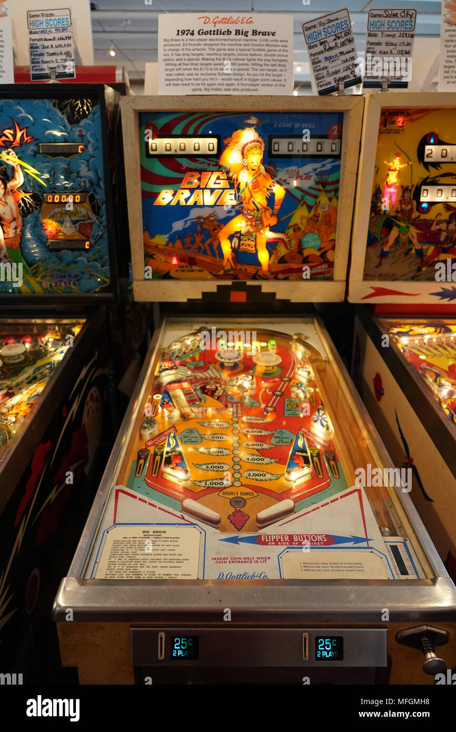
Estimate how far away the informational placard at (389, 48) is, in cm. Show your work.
Edge pixels: (394, 8), (387, 88)
True size ≈ 28.7 cm
Size in the image = √((394 − 387)² + (88 − 8)²) = 80 px
Focal length ≈ 480 px
Distance from the camera = focal length × true size ÷ size in the image = 480 × 28.7 ÷ 80 = 172.2 cm
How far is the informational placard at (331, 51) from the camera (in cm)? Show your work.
Edge pixels: (322, 16), (338, 91)
True size ≈ 28.0 cm
Size in the image = √((338 − 322)² + (91 − 16)²) = 77 px
Distance from the camera = focal length × true size ÷ size in the image = 480 × 28.0 ÷ 77 = 174.5 cm
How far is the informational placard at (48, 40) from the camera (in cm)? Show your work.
Edge pixels: (49, 9), (53, 81)
True size ≈ 26.7 cm
Size in the image = √((53 − 49)² + (81 − 9)²) = 72 px
Distance from the camera = focal length × true size ÷ size in the image = 480 × 26.7 ÷ 72 = 178.0 cm
